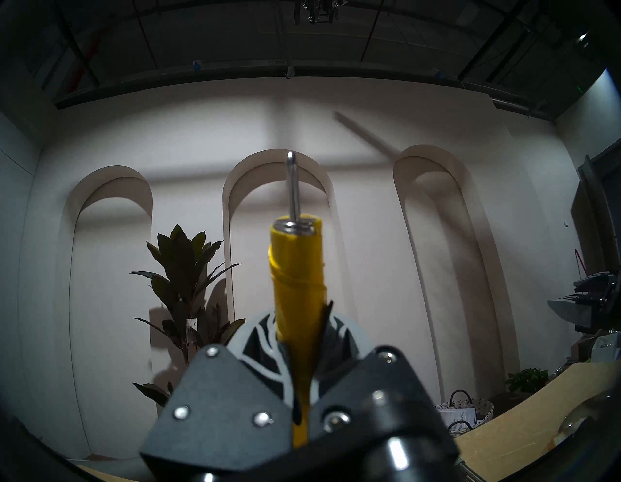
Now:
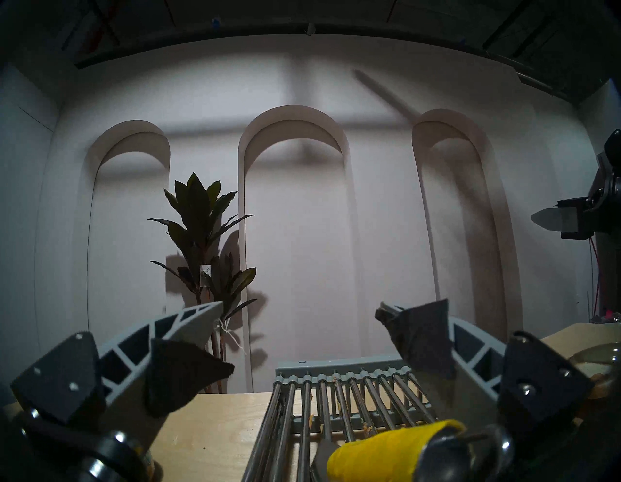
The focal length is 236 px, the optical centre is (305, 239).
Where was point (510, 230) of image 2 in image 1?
[497, 258]
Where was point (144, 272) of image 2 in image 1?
[128, 328]
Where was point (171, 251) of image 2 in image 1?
[154, 304]
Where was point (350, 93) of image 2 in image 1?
[331, 135]
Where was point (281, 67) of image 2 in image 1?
[262, 111]
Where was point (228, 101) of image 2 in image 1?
[212, 146]
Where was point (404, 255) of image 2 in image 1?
[395, 294]
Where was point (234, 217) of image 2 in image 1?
[221, 266]
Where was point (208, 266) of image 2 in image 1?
[194, 320]
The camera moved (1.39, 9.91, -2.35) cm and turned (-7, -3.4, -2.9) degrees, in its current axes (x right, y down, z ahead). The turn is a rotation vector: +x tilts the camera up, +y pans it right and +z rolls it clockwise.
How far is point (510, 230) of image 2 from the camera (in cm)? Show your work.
Match in image 1: (497, 258)
Lens distortion: too large to triangulate
Depth ≈ 166.7 cm
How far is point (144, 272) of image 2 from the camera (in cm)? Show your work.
Match in image 1: (128, 328)
Lens distortion: too large to triangulate
Depth ≈ 161.7 cm
